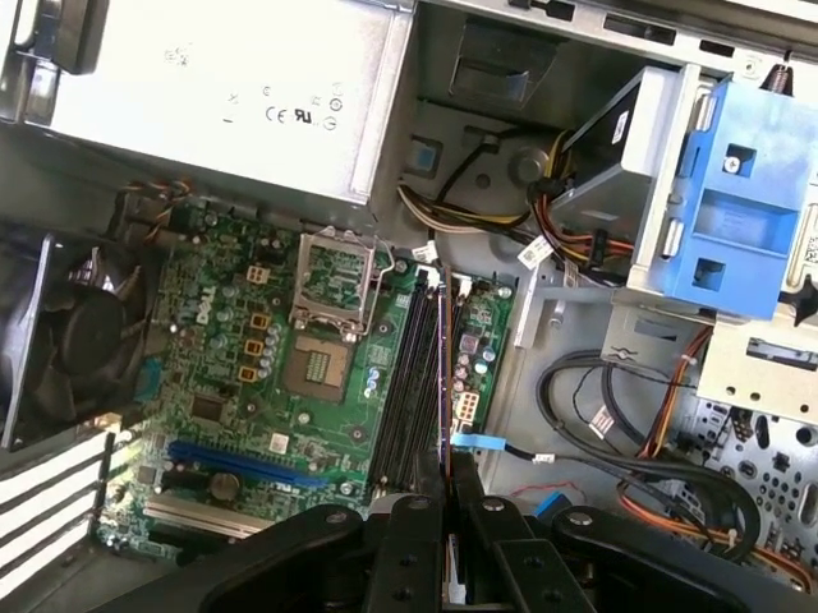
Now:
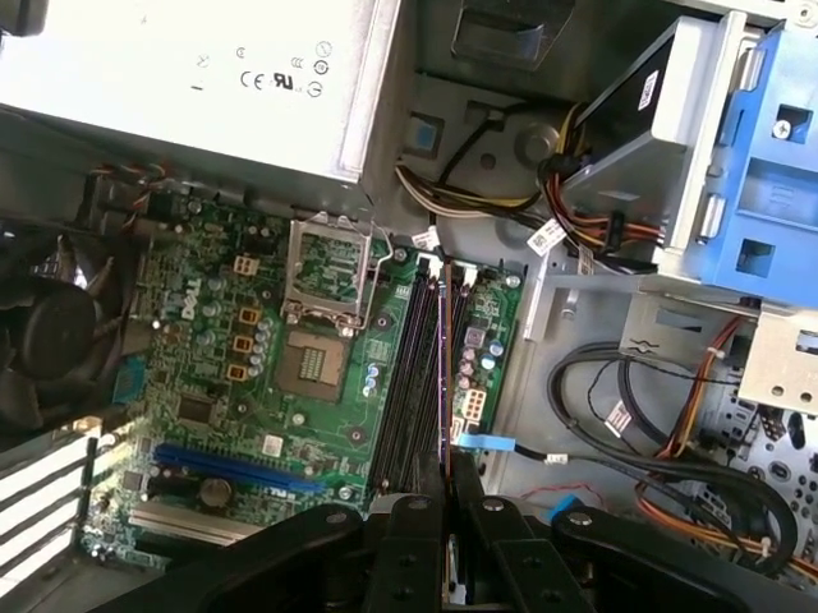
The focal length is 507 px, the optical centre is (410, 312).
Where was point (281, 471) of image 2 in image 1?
[287, 467]
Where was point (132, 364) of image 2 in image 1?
[150, 365]
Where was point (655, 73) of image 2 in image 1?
[625, 113]
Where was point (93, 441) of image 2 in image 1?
[112, 436]
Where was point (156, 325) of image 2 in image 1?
[173, 328]
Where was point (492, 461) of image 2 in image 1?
[484, 460]
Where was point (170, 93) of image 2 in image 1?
[204, 125]
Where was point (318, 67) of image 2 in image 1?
[334, 104]
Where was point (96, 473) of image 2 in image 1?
[112, 467]
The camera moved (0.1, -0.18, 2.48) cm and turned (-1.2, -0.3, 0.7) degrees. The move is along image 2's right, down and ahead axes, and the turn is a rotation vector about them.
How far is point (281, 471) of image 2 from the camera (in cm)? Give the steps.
In image 1: (287, 467)
Lens distortion: small
With the camera's turn undone = (287, 467) rotated by (1.2, 0.3, -0.7) degrees = (292, 457)
Parallax in y = 457 − 471 = -14 px
Pixels from centre = 457 − 312 = 145 px
Depth = (focal length × move down − pixels from centre × move ahead) ÷ parallax = (507 × (-0.18) − 145 × 2.48) ÷ (-14) = (-91.26 − 359.6) ÷ (-14) = -450.86 ÷ (-14) = 32.2 cm
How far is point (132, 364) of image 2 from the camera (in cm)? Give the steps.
In image 1: (150, 365)
Lens distortion: small
With the camera's turn undone = (150, 365) rotated by (1.2, 0.3, -0.7) degrees = (154, 357)
Parallax in x = 154 − 132 = 22 px
Pixels from centre = 154 − 410 = -256 px
Depth = (focal length × move right − pixels from centre × move ahead) ÷ parallax = (507 × 0.1 − (-256) × 2.48) ÷ 22 = (50.7 − (-634.88)) ÷ 22 = 685.58 ÷ 22 = 31.2 cm
